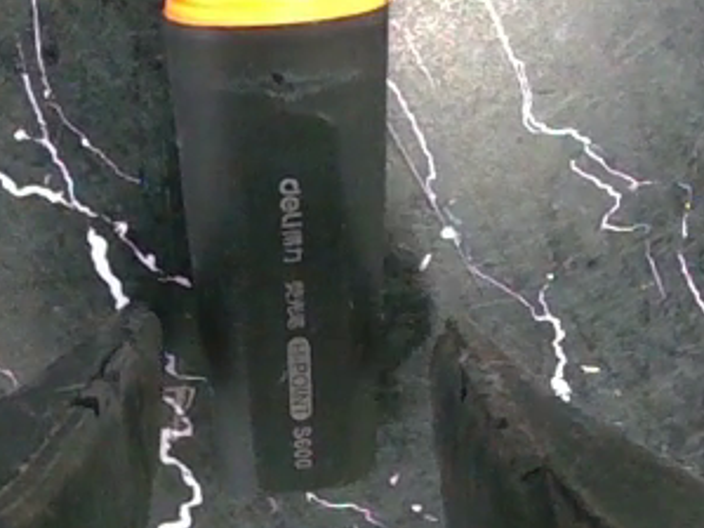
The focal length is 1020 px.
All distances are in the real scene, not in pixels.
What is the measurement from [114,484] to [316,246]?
0.054 m

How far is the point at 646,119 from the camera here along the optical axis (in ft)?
0.491

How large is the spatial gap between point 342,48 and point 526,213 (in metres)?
0.047

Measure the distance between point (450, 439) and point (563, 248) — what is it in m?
0.068

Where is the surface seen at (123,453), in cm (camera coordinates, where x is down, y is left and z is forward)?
(1.7, 2.1, 9.2)

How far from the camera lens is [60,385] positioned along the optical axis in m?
0.110

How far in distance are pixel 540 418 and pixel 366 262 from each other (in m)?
0.040

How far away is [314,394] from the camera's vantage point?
14.4cm

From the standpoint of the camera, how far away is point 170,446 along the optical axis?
103 millimetres

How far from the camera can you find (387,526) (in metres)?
0.175

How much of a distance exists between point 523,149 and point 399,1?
0.029 meters

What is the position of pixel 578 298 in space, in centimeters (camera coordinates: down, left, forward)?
(0.5, -3.5, 16.2)

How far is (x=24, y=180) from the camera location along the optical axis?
0.447ft

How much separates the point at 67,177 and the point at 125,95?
1.4cm

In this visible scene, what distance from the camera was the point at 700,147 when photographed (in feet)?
0.504

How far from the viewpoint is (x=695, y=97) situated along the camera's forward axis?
15.0 centimetres

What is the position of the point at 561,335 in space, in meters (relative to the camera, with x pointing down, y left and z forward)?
(0.011, -0.033, 0.164)

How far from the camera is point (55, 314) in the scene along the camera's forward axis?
14.6cm
